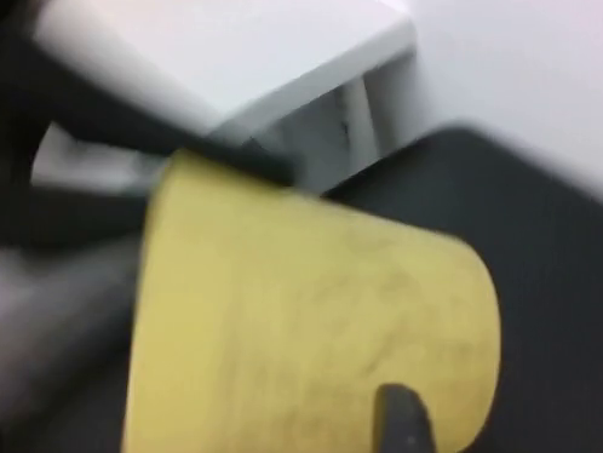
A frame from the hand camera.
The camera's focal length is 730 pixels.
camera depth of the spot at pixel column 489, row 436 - 52 centimeters.
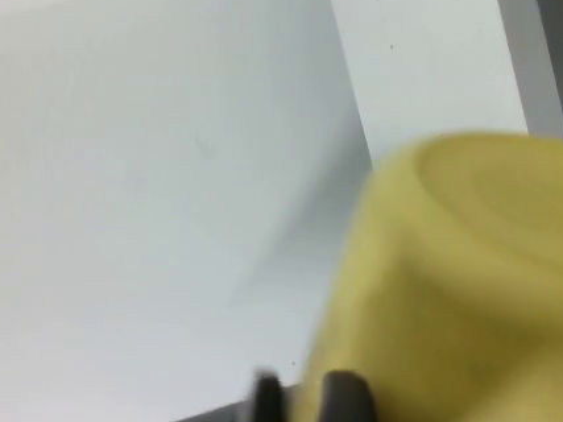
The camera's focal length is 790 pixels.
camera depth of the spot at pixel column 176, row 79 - 105 centimeters.
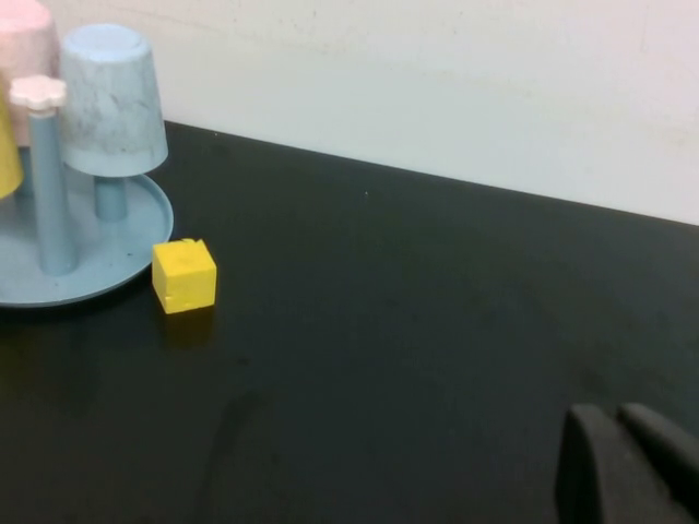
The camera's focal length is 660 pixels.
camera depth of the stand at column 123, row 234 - 50 centimeters.
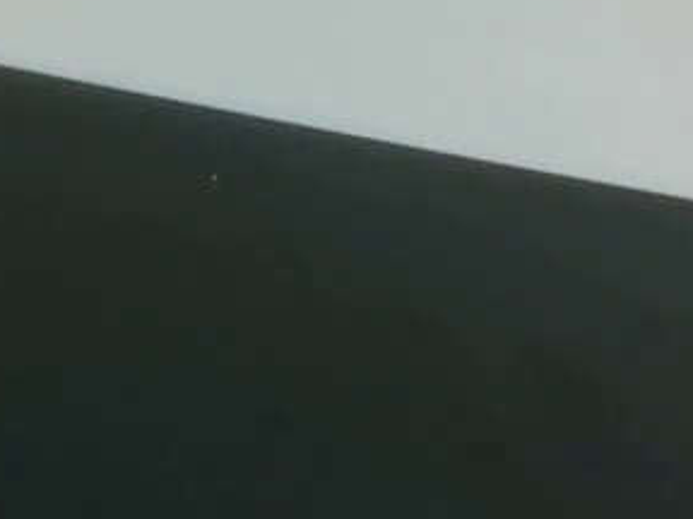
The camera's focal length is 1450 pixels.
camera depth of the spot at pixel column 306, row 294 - 57 centimeters.
